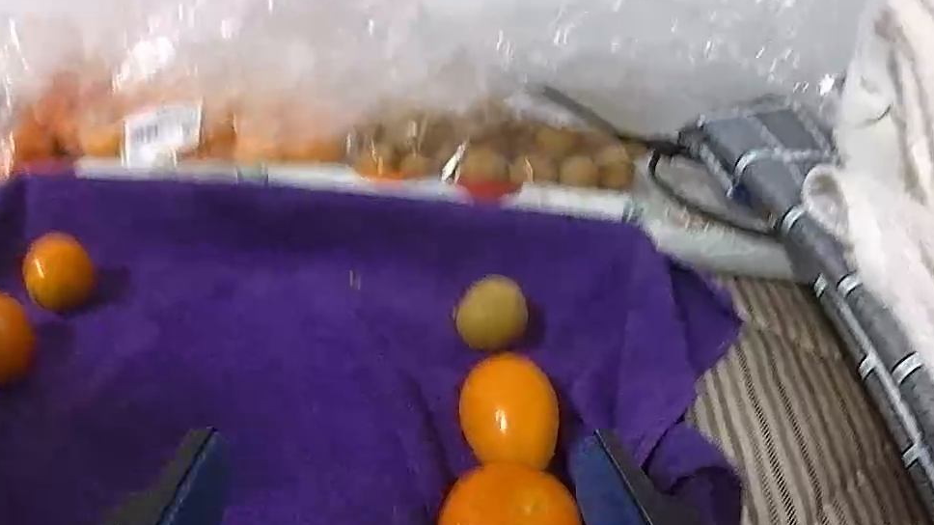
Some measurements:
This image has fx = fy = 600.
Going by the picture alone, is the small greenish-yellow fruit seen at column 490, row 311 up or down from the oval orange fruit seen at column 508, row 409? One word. Up
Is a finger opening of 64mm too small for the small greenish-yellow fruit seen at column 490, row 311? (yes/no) No
